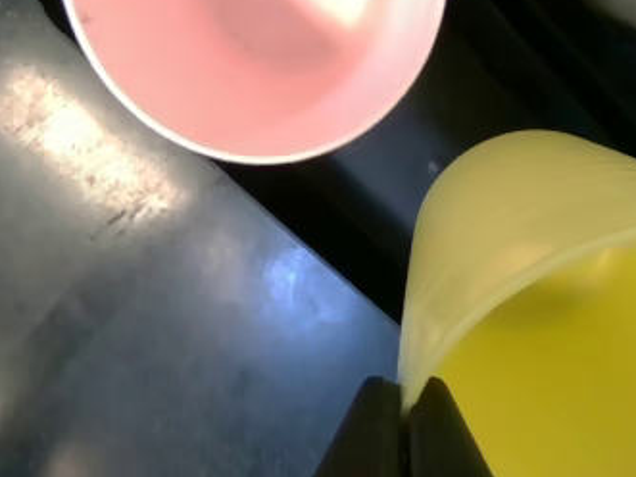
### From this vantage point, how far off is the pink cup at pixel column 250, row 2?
7.8 inches

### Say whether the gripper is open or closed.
Closed on a cup's rim

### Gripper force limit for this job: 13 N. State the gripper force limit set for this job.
The gripper force limit is 13 N.

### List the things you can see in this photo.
A pink cup, a yellow cup, a scuffed grey metallic surface, a dark area beside it and the dark gripper tips are in view.

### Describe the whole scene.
The view looks down on a worn, shiny grey surface with a dark area running diagonally beside it. A pink cup is at the top, and a translucent yellow cup is on the right with its rim at the dark gripper tips. Bright reflections show on the grey surface.

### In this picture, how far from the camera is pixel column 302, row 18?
7.9 inches

